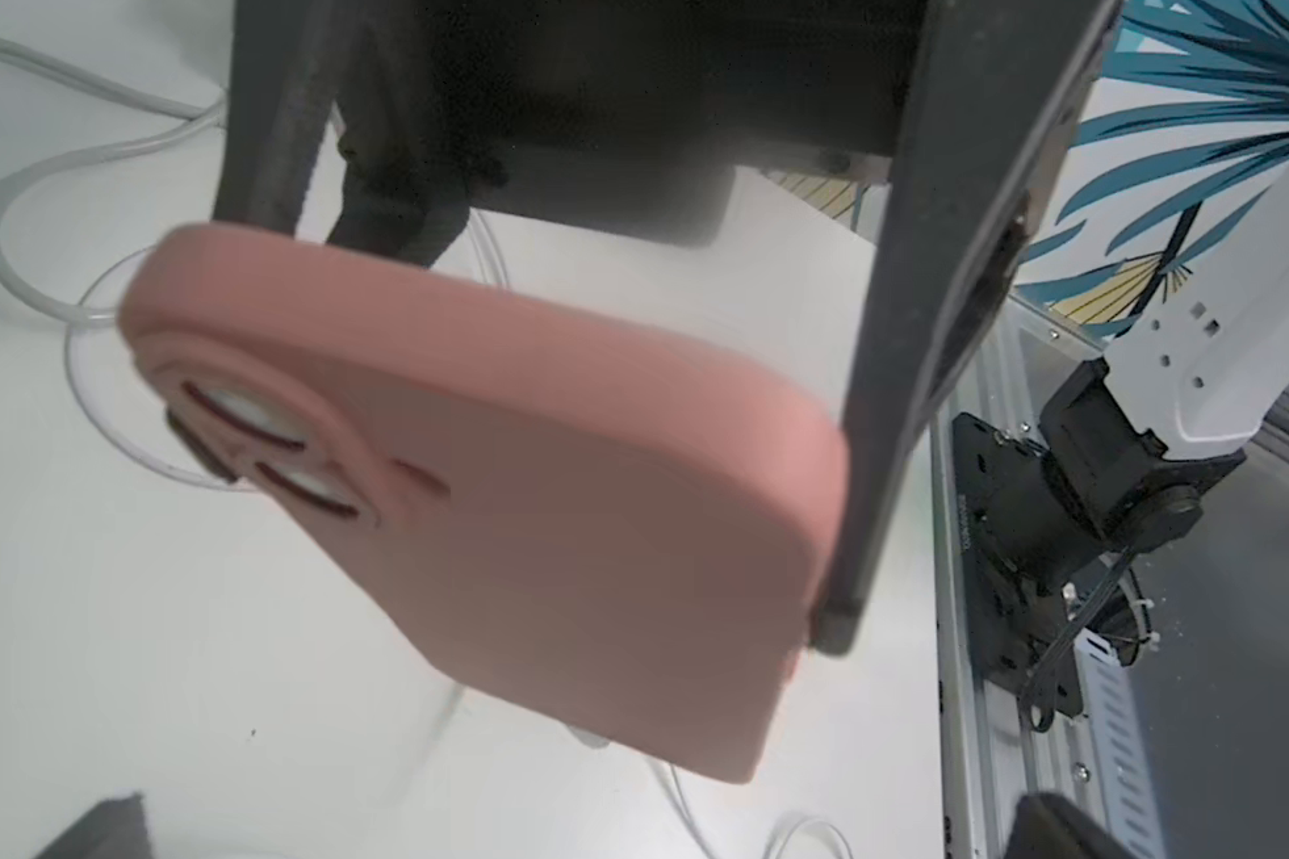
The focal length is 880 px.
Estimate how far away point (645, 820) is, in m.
0.373
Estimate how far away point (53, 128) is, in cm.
46.4
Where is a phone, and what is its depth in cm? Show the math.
Pixel: (564, 480)
Edges: (127, 345), (814, 599)
Apparent size = √((814 - 127)² + (599 - 345)²) = 732 px
Real size ≈ 6.9 cm
Distance = focal length × real size / apparent size = 880 × 6.9 / 732 = 8.3 cm
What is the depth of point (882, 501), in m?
0.090
